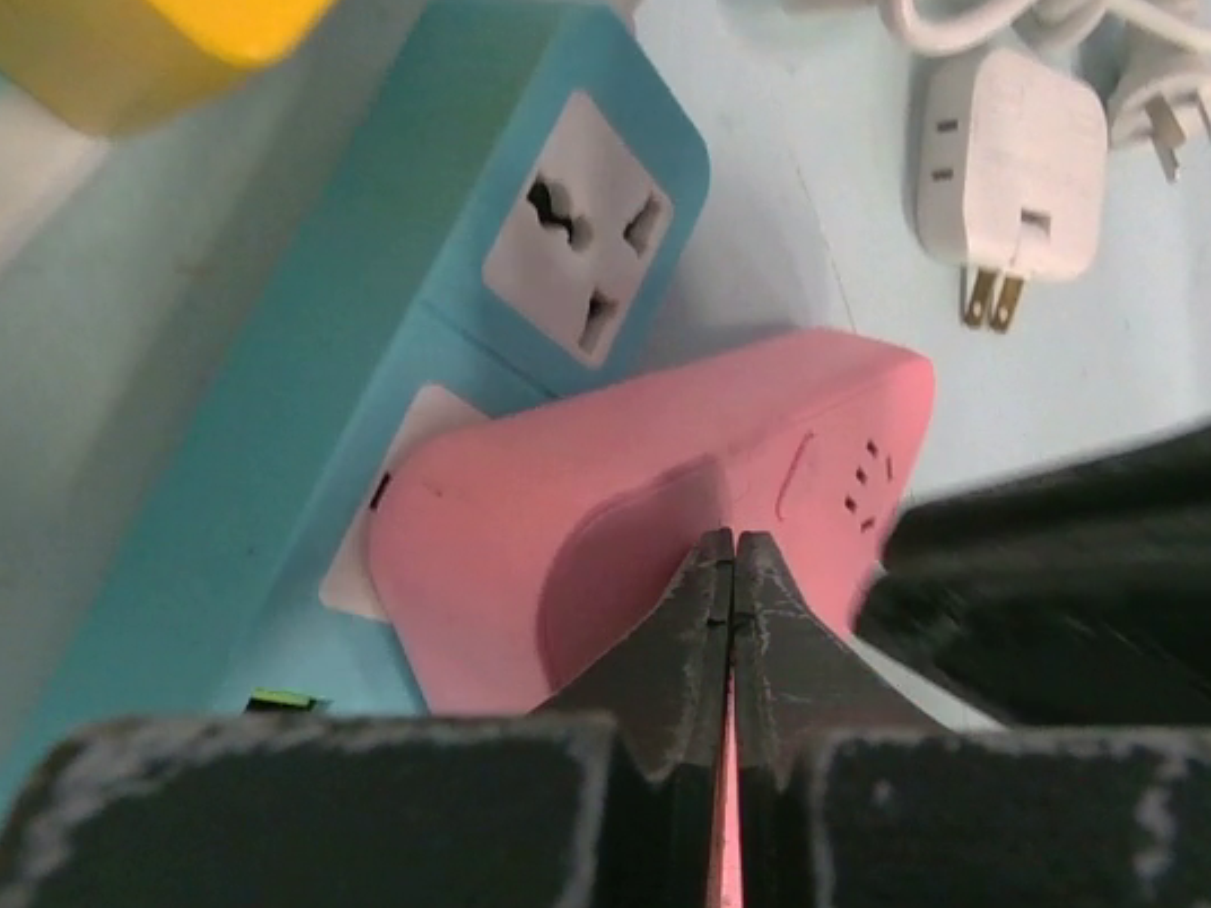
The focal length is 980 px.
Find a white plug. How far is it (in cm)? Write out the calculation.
Position in the image: (1011, 168)
Edge pixels: (994, 328), (1024, 54)
Size in pixels = √((1024 − 994)² + (328 − 54)²) = 276 px
True size ≈ 7.5 cm
Distance = focal length × true size ÷ size in pixels = 980 × 7.5 ÷ 276 = 26.6 cm
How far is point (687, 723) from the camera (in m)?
0.077
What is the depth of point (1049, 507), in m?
0.135
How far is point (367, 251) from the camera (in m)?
0.141
